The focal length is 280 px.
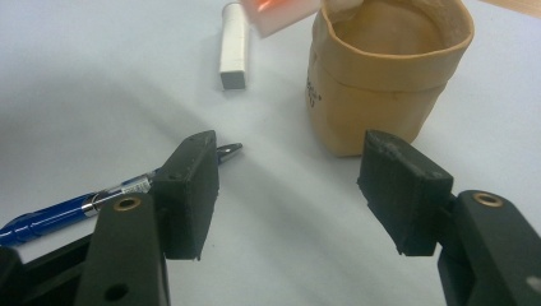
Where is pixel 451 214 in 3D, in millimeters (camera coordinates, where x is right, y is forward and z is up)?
(47, 72, -16)

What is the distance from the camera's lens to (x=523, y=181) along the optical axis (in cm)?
15.8

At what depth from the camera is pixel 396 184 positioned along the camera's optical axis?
0.083 meters

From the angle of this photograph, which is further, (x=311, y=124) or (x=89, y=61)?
(x=89, y=61)

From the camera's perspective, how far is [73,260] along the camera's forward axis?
0.064m

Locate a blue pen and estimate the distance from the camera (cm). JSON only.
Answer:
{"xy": [69, 208], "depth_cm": 15.5}

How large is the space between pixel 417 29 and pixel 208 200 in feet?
0.485

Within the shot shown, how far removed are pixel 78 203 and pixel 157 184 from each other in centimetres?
11.9

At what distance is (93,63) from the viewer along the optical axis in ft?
0.807

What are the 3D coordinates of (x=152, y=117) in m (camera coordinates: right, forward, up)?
(-0.086, 0.203, 0.026)

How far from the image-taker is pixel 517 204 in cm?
15.0

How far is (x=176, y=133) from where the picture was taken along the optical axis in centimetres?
19.3

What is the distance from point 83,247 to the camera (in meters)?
0.065

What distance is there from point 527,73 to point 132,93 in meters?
0.305

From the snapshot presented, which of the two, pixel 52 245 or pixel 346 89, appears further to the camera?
pixel 52 245

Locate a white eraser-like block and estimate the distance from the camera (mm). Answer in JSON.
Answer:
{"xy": [232, 47], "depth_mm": 213}

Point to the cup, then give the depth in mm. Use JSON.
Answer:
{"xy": [384, 77], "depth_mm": 116}

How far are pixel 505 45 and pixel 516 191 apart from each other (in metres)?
0.146

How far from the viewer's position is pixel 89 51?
0.843 ft
